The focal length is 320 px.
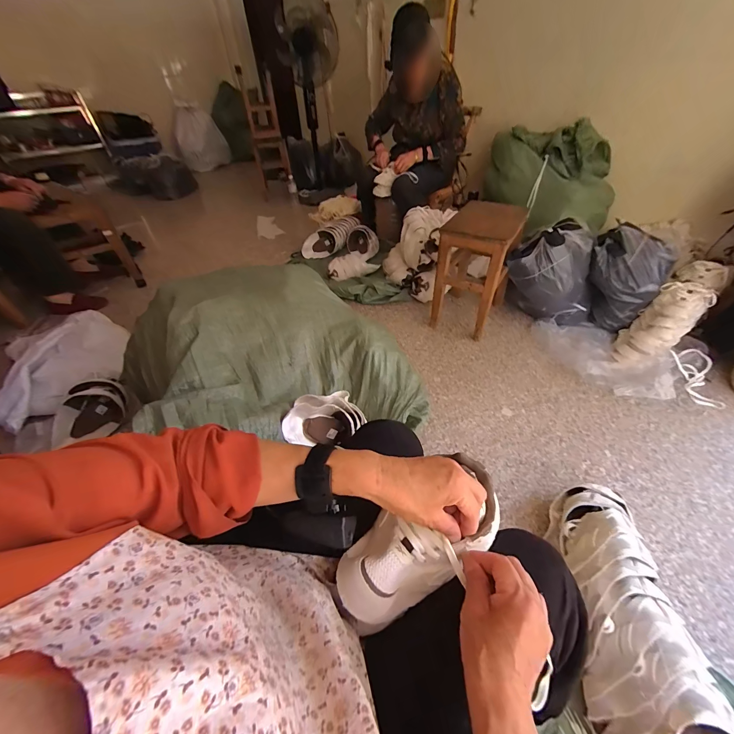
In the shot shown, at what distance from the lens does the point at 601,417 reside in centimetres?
101.0

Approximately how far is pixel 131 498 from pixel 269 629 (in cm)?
16.2

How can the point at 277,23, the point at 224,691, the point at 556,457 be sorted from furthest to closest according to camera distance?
the point at 277,23 > the point at 556,457 > the point at 224,691

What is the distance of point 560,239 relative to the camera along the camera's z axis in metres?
1.115

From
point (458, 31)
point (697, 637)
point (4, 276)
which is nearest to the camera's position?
point (697, 637)

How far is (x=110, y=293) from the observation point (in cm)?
164.1

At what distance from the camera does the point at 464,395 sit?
42.70 inches

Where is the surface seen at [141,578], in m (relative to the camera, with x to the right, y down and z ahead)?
(-0.154, 0.145, 0.216)

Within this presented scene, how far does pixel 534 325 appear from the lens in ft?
4.352

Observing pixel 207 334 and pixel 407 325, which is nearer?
pixel 207 334

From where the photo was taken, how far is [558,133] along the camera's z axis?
62.18 inches

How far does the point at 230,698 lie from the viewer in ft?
0.598

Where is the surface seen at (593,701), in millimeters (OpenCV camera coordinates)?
(386, 571, 539)

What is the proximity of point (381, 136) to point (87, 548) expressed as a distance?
188.1 centimetres

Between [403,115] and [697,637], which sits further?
[403,115]

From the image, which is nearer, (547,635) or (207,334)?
(547,635)

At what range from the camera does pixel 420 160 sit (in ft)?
4.986

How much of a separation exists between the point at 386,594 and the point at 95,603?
0.835 ft

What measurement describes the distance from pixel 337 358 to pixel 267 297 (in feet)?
0.899

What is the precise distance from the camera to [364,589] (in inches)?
13.20

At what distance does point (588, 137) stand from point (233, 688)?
220.8 centimetres

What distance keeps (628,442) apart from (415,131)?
5.198 feet

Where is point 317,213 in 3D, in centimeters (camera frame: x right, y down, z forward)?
(-31.4, -97.1, 200.4)
